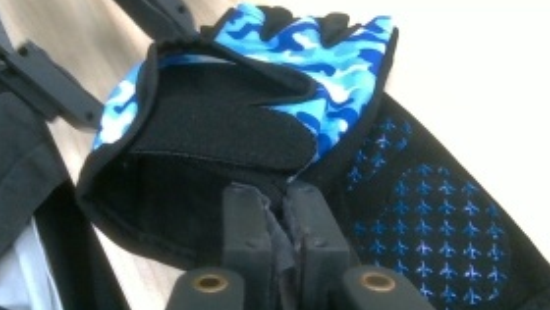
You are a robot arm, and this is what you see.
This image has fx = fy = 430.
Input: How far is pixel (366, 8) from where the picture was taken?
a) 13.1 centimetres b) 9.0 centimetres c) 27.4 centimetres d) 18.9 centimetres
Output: d) 18.9 centimetres
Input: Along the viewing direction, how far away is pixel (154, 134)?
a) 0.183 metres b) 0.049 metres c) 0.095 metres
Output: c) 0.095 metres
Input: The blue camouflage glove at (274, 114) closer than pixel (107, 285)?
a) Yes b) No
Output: a) Yes
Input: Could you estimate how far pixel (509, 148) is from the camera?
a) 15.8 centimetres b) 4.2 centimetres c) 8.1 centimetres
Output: a) 15.8 centimetres
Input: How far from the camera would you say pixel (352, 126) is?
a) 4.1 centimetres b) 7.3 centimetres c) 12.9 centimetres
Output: c) 12.9 centimetres
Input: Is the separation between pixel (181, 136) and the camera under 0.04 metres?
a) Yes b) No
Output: b) No
